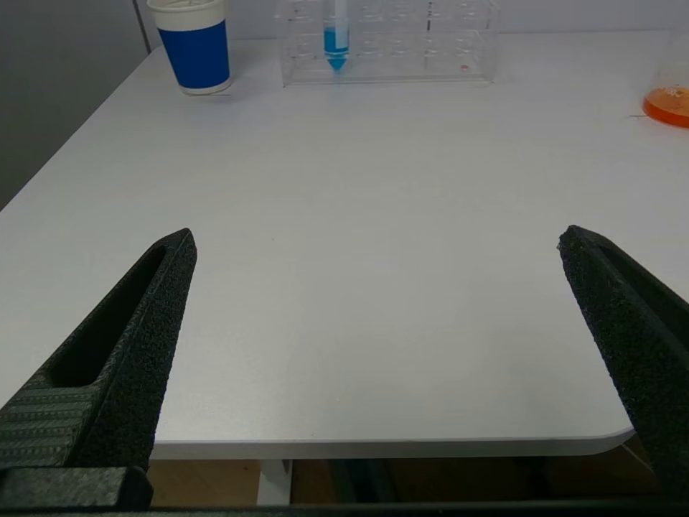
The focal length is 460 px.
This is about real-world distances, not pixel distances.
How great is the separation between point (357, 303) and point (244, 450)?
103 mm

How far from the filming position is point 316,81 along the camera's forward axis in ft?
1.753

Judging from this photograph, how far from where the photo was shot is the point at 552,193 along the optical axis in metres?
0.354

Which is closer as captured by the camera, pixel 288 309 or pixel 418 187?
pixel 288 309

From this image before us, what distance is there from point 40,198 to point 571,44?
62.9 centimetres

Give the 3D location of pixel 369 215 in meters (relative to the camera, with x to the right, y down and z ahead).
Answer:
(0.018, -0.032, 0.342)

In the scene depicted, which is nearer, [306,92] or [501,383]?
[501,383]

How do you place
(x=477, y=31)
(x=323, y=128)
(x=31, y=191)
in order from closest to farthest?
1. (x=31, y=191)
2. (x=323, y=128)
3. (x=477, y=31)

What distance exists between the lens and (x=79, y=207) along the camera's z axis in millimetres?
361

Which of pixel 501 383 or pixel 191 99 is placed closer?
pixel 501 383

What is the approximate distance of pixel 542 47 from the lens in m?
0.593

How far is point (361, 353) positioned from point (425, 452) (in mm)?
60

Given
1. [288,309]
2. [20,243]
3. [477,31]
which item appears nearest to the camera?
[288,309]

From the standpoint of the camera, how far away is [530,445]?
215 millimetres

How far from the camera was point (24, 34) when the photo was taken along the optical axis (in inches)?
28.09

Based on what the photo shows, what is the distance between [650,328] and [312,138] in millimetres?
380

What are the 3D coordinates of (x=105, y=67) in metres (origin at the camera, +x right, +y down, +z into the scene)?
(-0.388, -0.310, 0.747)

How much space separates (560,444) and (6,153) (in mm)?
1048

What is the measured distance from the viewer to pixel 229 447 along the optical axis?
220 millimetres

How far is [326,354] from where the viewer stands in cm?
25.3

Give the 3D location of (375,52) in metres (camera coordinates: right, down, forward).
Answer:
(0.035, -0.235, 0.526)

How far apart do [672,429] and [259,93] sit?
506mm

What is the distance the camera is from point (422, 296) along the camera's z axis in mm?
282
